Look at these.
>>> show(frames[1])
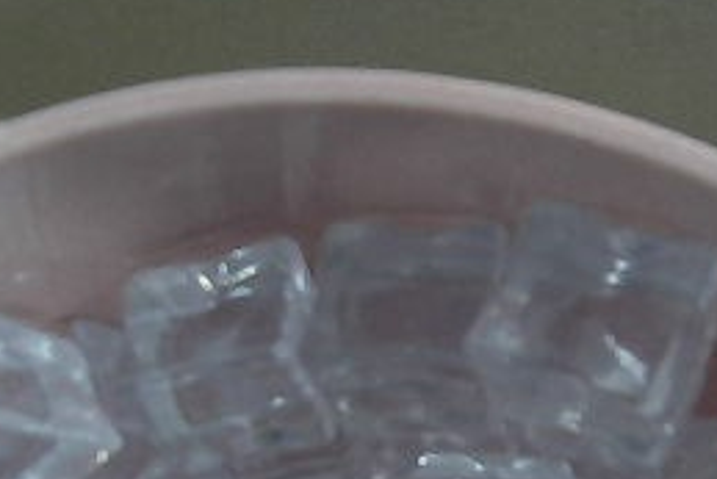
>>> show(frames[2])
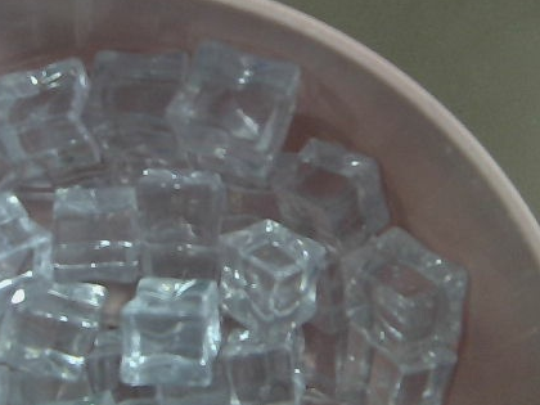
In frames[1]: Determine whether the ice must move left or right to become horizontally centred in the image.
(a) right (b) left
(b)
